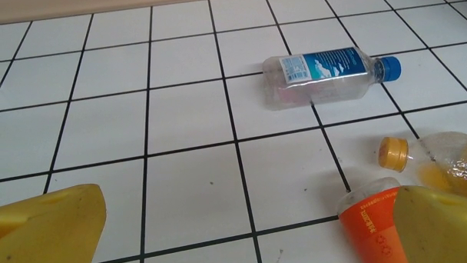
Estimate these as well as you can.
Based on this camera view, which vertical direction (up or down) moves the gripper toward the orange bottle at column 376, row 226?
down

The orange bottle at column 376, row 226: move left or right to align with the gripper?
left

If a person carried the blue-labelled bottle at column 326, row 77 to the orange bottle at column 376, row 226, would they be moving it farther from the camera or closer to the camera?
closer

